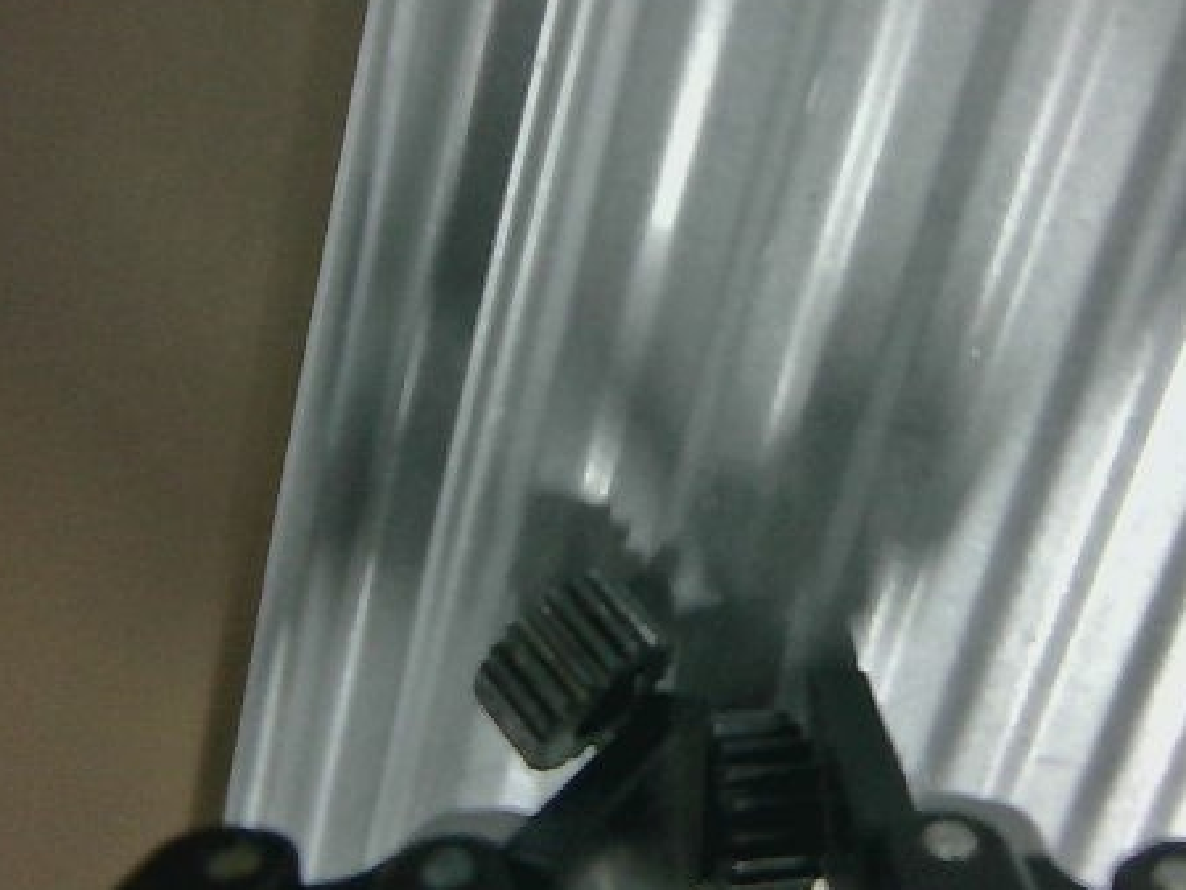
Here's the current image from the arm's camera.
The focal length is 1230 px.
- the small black toothed gear seen at [569, 672] breadth: 2.1cm
- the small black toothed gear seen at [569, 672] range from camera: 13.9cm
- the shiny ribbed metal tray seen at [915, 212] to the small black toothed gear seen at [569, 672] straight line: 6.5cm
